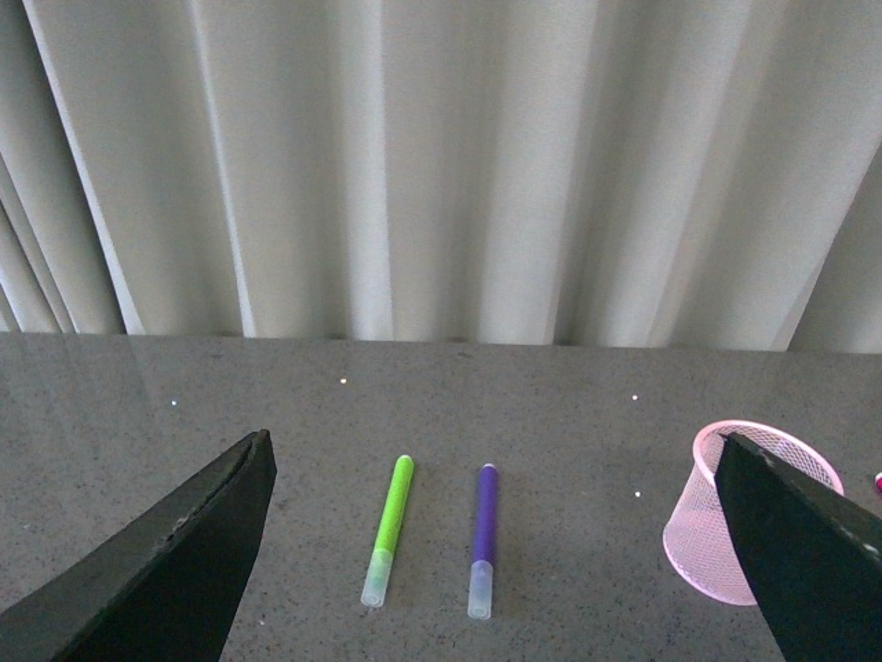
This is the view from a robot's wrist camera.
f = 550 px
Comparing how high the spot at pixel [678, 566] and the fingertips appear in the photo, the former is lower.
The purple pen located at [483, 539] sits 0.330m from the gripper's fingertips.
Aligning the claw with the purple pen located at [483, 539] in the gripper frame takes 0.023m right and 0.261m down.
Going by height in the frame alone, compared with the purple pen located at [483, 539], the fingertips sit higher.
